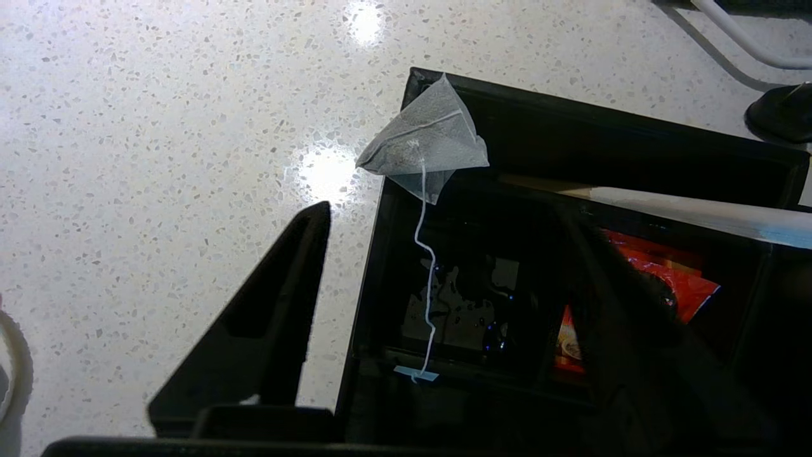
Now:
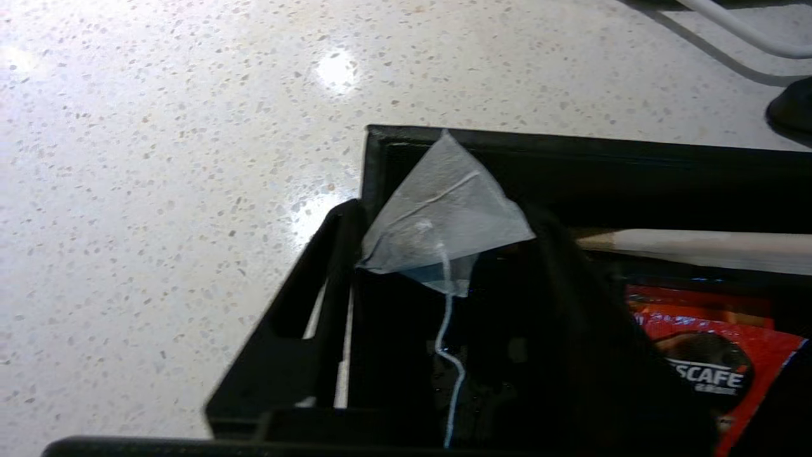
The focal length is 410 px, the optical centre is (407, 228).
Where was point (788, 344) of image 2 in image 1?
[706, 289]
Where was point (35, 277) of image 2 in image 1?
[103, 163]
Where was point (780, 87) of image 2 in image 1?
[762, 92]
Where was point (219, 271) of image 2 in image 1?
[259, 180]
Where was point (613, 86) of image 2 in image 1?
[619, 69]
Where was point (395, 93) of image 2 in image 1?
[428, 48]
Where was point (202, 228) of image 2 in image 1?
[248, 141]
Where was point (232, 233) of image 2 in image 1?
[273, 150]
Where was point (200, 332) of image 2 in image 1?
[239, 228]
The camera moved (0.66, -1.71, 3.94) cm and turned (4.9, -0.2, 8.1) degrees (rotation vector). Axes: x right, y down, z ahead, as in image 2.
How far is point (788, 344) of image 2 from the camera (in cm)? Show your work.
In image 1: (706, 289)
Lens distortion: small
With the camera's turn undone = (706, 289) rotated by (-4.9, 0.2, -8.1) degrees = (720, 282)
Parallax in x = 720 − 788 = -68 px
Pixels from centre = 720 − 407 = 313 px
Depth = (focal length × move right − pixels from centre × move ahead) / parallax = (410 × 0.66 − 313 × 3.94) / (-68) = (270.6 − 1233.22) / (-68) = -962.62 / (-68) = 14.2 cm
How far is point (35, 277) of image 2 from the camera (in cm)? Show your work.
In image 1: (103, 163)
Lens distortion: small
With the camera's turn undone = (103, 163) rotated by (-4.9, 0.2, -8.1) degrees = (103, 241)
Parallax in x = 103 − 35 = 68 px
Pixels from centre = 103 − 407 = -304 px
Depth = (focal length × move right − pixels from centre × move ahead) / parallax = (410 × 0.66 − (-304) × 3.94) / 68 = (270.6 − (-1197.76)) / 68 = 1468.36 / 68 = 21.6 cm
